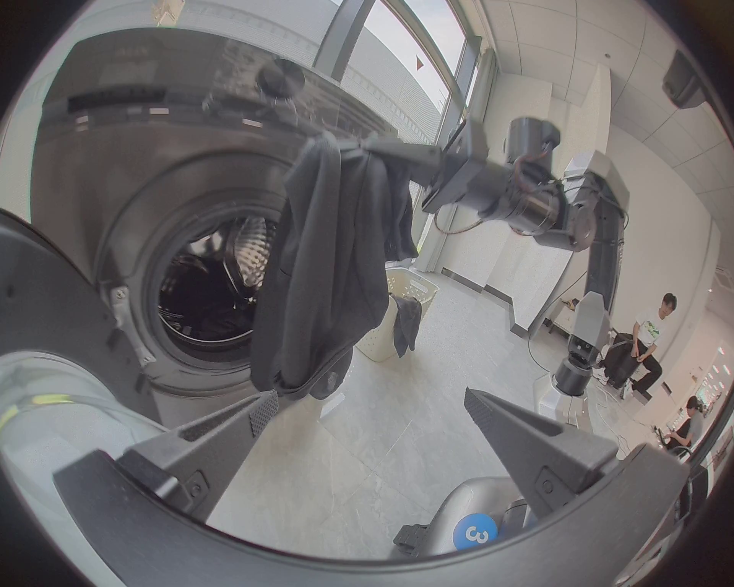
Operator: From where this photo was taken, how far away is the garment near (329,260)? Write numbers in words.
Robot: fourteen centimetres
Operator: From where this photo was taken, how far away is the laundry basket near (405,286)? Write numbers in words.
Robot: one hundred eight centimetres
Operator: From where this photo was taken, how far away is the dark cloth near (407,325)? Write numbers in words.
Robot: seventy-two centimetres
